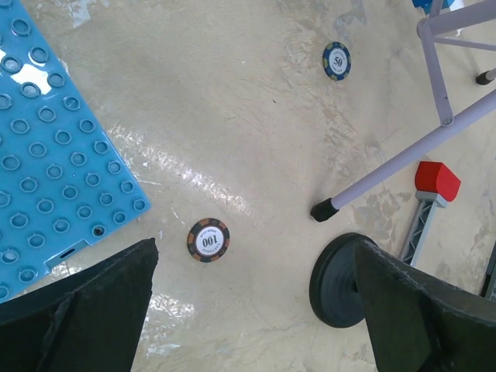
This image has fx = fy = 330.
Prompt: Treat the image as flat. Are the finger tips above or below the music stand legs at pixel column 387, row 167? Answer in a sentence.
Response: In the image, the finger tips are below the music stand legs at pixel column 387, row 167.

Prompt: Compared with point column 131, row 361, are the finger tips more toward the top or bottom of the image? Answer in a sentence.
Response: The finger tips are closer to the top edge than point column 131, row 361.

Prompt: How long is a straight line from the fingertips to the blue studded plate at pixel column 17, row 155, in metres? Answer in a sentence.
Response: The gap between the jaw tips and the blue studded plate at pixel column 17, row 155 is about 0.163 m.

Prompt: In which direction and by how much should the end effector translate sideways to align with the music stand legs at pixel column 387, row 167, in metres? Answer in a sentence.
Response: Measured left/right from the fingertips, the music stand legs at pixel column 387, row 167 sits 0.118 m right.

